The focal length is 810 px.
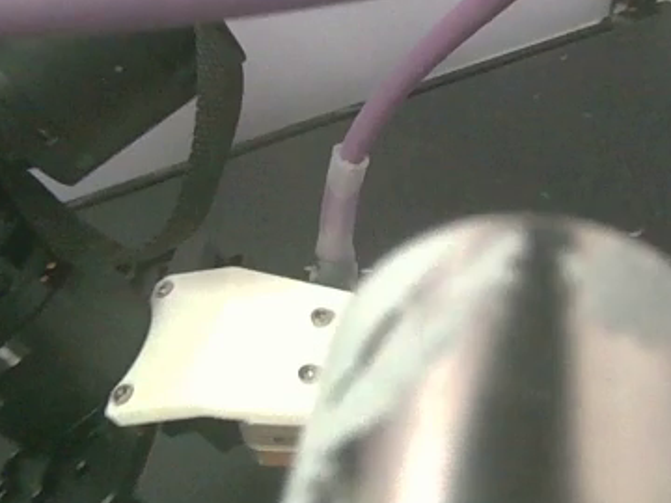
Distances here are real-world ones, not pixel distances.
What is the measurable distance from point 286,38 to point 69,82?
15.84 inches

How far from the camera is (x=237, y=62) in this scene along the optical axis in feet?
0.70

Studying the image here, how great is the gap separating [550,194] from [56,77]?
0.34m

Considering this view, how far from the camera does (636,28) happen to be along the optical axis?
597 millimetres

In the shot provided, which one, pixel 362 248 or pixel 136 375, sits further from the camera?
pixel 362 248

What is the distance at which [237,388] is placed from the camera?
0.23 meters

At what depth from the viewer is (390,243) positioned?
1.516 feet

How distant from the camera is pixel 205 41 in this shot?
0.21 metres

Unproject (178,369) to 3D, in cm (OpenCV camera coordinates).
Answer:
(-4.3, 3.3, 23.6)

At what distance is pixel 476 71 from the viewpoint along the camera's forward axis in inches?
22.84

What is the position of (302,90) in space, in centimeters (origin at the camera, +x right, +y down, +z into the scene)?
(-2.2, -12.0, 61.8)

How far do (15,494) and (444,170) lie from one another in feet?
1.07

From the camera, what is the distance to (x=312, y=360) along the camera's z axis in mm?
224

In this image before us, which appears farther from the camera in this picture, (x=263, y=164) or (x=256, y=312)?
(x=263, y=164)

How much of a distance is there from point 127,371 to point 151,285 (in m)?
0.03

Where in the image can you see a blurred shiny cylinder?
[526, 483]

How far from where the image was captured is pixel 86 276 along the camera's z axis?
0.24 m

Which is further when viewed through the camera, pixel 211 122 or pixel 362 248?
pixel 362 248
